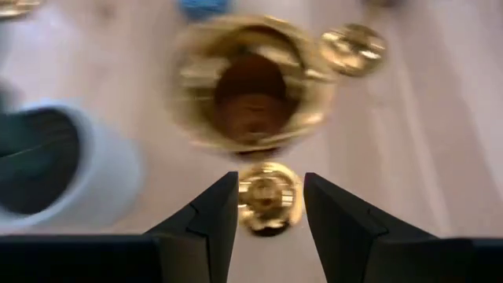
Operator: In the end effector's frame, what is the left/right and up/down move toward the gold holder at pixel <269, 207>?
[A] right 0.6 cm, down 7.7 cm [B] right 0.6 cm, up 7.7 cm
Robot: A
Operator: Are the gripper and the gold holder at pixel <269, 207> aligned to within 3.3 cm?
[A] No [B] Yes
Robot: A
